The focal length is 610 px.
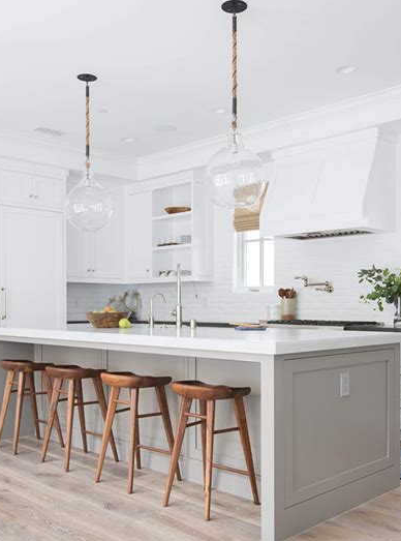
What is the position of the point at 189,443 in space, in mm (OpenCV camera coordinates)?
(-66, 1050, 3742)

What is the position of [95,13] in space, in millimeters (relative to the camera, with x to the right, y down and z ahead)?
(-644, -1575, 3751)

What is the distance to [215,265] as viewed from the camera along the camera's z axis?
23.9 ft

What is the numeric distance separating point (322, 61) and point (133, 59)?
4.57ft

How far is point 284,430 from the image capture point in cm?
285

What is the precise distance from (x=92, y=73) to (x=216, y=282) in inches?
127

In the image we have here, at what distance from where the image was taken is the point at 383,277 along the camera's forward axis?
553 cm

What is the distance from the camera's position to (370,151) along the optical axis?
5.33 meters

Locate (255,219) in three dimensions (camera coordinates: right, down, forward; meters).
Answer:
(0.62, -0.57, 6.89)

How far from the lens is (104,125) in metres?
6.10

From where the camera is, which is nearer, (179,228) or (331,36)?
(331,36)

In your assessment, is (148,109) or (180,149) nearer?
(148,109)

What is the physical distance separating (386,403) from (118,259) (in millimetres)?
4897

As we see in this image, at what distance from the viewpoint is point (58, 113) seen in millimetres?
5718

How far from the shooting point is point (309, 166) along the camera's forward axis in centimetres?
576

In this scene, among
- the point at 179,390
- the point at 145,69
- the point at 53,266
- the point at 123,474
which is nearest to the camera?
the point at 179,390

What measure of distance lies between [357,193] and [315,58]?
133cm

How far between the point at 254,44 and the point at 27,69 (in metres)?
1.76

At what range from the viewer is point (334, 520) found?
3079mm

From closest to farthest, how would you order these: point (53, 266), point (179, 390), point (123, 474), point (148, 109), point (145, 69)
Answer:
point (179, 390) < point (123, 474) < point (145, 69) < point (148, 109) < point (53, 266)

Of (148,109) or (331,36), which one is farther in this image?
(148,109)

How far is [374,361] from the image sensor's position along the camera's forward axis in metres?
3.46

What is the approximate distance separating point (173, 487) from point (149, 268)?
165 inches
